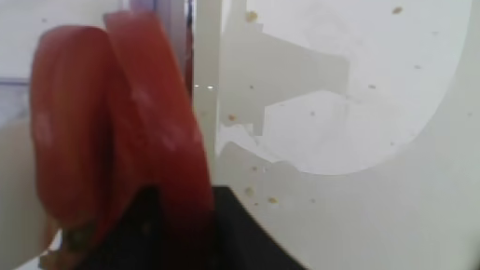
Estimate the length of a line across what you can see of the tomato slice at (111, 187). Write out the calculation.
Physical size ~ 3.8 cm
Endpoints: (45, 204), (206, 164)
Size in pixels = sqrt((206 - 45)**2 + (204 - 164)**2) = 166 px
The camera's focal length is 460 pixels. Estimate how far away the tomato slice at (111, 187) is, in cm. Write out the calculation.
Distance = focal length * physical size / size in pixels = 460 * 3.8 / 166 = 10.5 cm
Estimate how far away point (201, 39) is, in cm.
15.0
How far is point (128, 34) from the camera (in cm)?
10.0
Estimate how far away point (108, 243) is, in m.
0.088
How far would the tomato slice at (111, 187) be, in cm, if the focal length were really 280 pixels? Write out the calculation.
Distance = focal length * physical size / size in pixels = 280 * 3.8 / 166 = 6.4 cm
